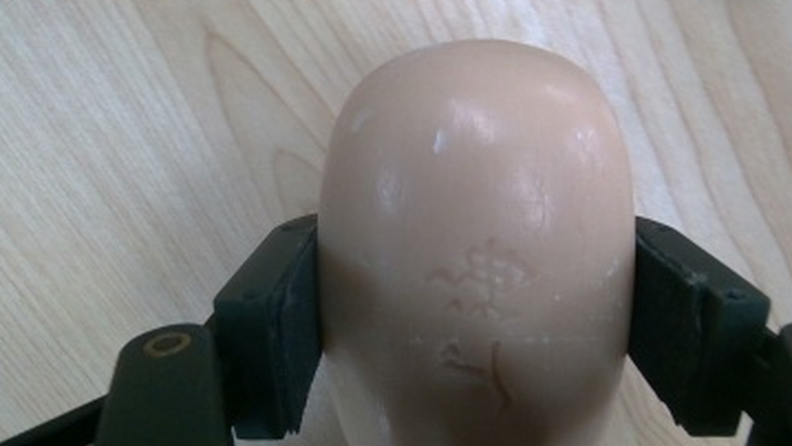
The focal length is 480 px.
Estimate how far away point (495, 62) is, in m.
0.081
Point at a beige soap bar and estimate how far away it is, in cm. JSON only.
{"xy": [477, 217], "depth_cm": 7.6}
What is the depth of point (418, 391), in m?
0.083
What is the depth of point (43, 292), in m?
0.124
